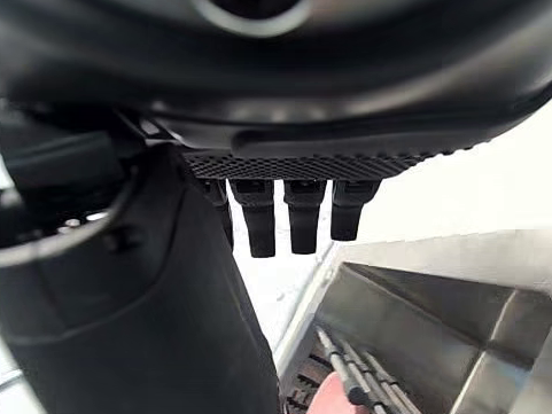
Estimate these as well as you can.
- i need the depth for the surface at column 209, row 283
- 6.7 cm
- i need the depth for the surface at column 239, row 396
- 7.4 cm
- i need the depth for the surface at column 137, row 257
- 5.6 cm
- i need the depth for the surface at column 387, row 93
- 5.3 cm
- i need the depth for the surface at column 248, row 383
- 7.6 cm
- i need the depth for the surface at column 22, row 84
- 5.3 cm
